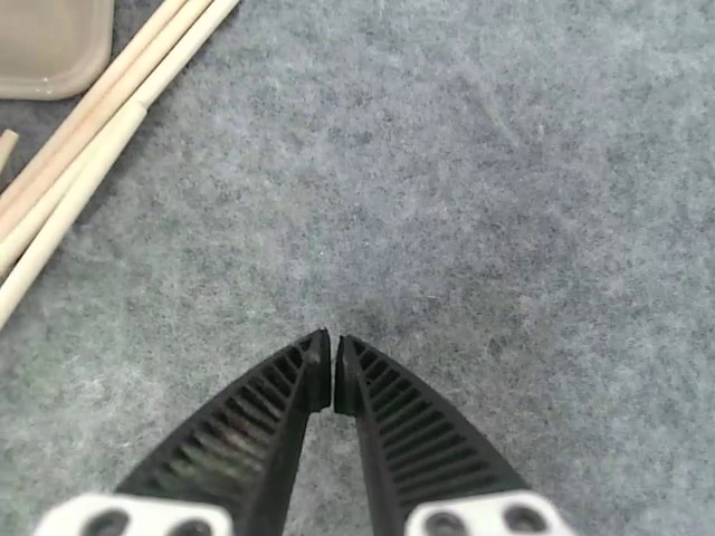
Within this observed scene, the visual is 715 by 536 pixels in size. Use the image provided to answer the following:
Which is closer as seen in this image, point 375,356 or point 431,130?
point 375,356

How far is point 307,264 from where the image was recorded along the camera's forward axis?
6.33 inches

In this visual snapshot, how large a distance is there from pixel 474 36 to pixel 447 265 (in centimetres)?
8.8

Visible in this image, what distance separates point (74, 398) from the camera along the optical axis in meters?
0.146

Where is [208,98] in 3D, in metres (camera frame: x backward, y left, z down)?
(-0.172, 0.054, -0.058)

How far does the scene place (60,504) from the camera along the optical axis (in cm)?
13.9

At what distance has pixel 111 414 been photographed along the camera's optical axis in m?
0.145

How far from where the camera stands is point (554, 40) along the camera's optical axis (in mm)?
189

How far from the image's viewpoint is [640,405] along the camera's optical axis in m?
0.159

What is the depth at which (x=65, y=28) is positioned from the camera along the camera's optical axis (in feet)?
0.514

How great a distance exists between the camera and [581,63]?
0.188 m

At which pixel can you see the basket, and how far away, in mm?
[45,46], 156 mm

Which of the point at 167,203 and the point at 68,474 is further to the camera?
the point at 167,203

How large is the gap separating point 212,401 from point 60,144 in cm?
11.0

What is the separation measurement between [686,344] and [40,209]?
0.207m

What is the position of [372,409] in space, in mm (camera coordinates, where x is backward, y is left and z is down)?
(-104, -1, 29)

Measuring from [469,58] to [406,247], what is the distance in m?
0.076
